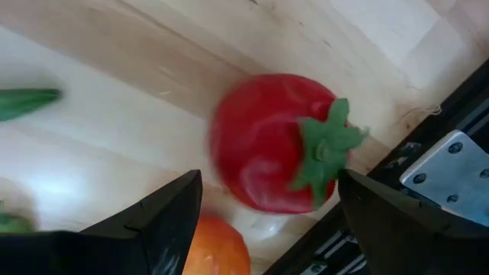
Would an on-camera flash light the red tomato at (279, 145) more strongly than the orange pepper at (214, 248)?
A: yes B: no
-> A: yes
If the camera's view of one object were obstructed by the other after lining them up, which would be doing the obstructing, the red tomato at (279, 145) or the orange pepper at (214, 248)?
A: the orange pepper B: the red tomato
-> B: the red tomato
